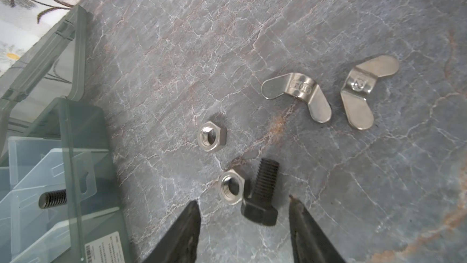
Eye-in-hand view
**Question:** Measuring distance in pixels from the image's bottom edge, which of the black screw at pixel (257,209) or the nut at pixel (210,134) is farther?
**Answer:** the nut

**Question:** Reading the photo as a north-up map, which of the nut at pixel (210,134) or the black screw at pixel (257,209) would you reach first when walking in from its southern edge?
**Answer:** the black screw

